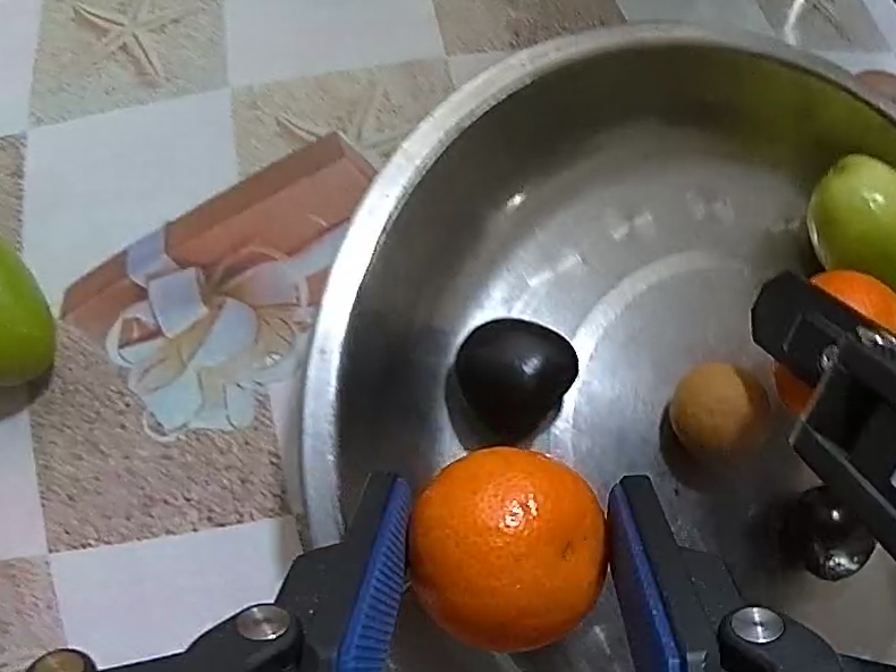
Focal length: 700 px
1. I'm about to grab the dark cherry at [510, 367]. How wide is it?
26 mm.
2. Out of the orange at [504, 536] and the dark cherry at [510, 367], which is closer in?
The orange.
3. Range to the steel bowl?
197 mm.
